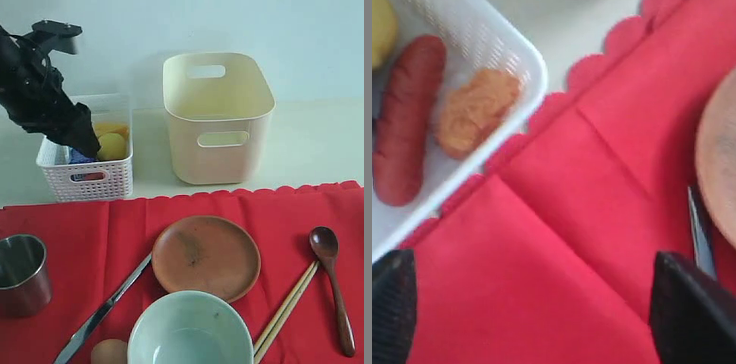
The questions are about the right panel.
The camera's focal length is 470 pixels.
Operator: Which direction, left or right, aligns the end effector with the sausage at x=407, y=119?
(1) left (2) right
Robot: 1
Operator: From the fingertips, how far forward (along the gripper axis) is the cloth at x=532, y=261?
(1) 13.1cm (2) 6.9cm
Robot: 1
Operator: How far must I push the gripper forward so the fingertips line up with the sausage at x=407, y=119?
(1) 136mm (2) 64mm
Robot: 1
